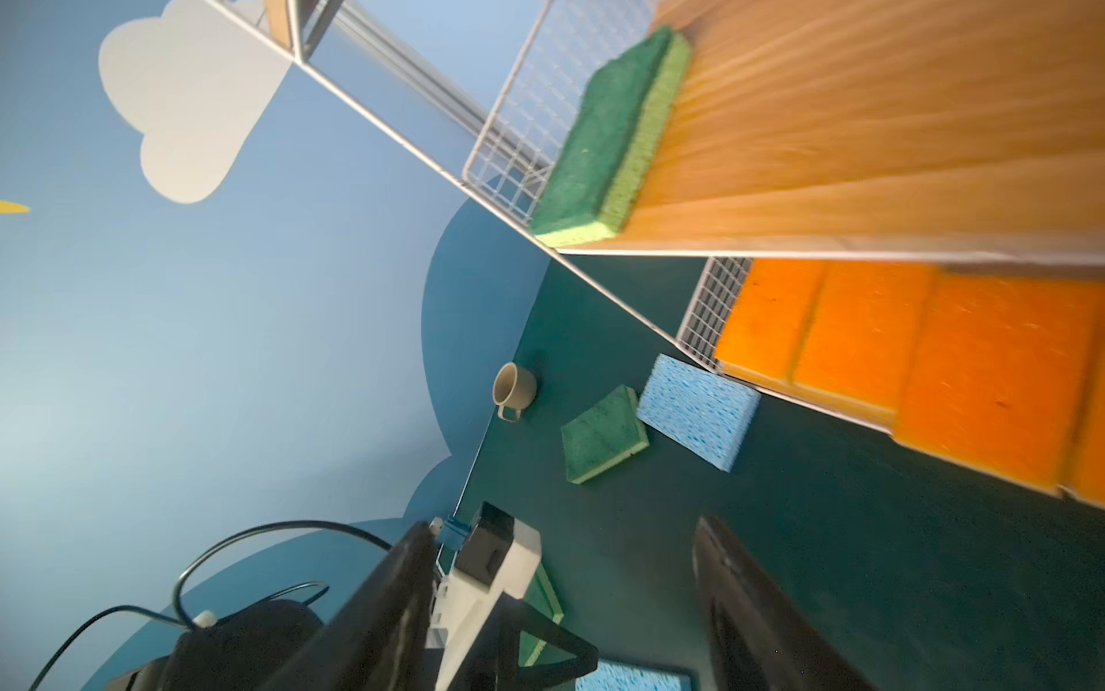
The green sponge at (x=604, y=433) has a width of 78 millimeters.
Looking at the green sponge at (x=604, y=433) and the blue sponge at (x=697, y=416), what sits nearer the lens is the blue sponge.
